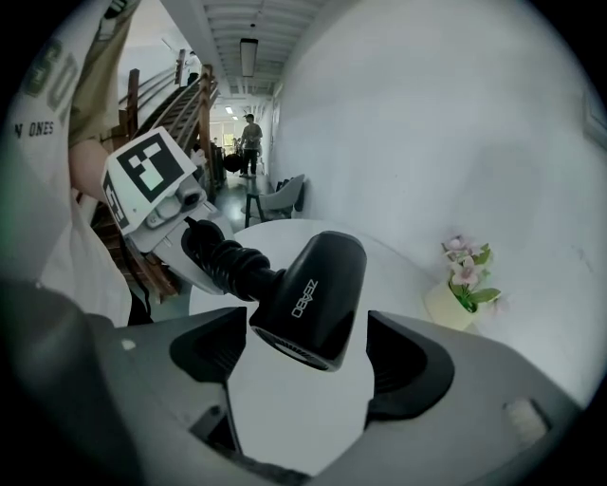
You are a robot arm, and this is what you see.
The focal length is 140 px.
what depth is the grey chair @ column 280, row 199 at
1029 mm

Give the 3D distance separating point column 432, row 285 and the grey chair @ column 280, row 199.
1001 mm

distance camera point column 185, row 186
128 mm

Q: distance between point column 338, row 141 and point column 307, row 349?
915 mm

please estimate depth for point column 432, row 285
344 mm

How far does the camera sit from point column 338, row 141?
711 mm

